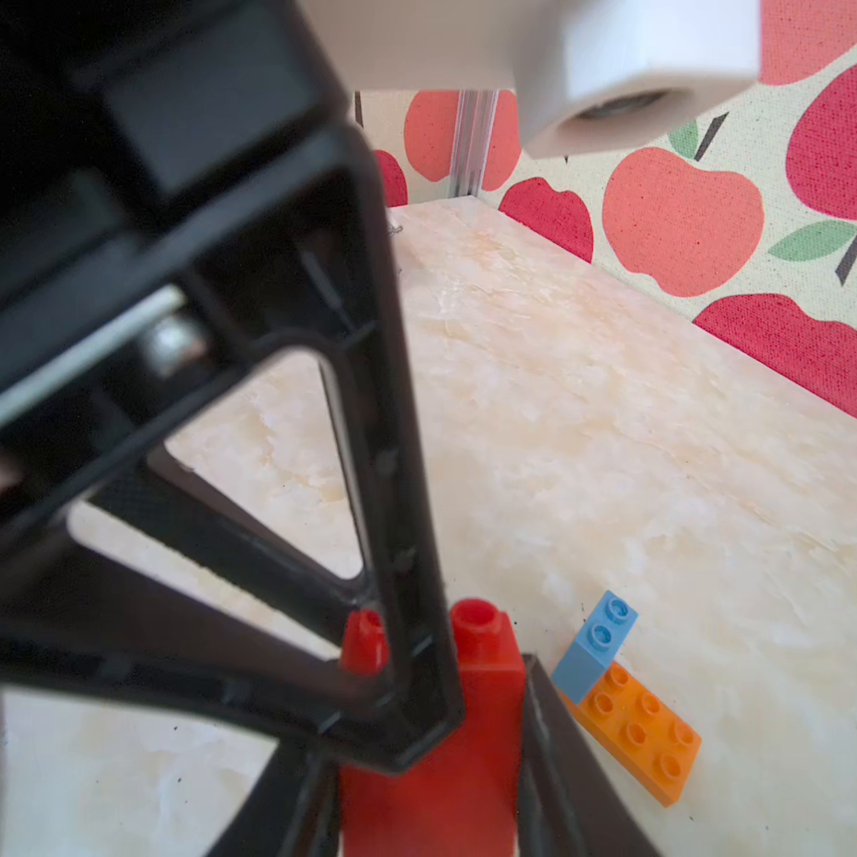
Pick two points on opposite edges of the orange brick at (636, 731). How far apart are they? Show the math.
True size: about 3.2 cm
Edges: (613, 755), (663, 705)
Apparent size = sqrt((663 - 613)^2 + (755 - 705)^2) = 71 px
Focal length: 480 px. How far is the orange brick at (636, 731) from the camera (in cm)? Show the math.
Distance from the camera = focal length * true size / apparent size = 480 * 3.2 / 71 = 21.6 cm
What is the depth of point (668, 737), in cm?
21.6
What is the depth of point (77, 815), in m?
0.18
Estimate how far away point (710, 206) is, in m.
0.51
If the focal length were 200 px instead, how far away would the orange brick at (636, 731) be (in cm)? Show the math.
Distance from the camera = focal length * true size / apparent size = 200 * 3.2 / 71 = 9.0 cm
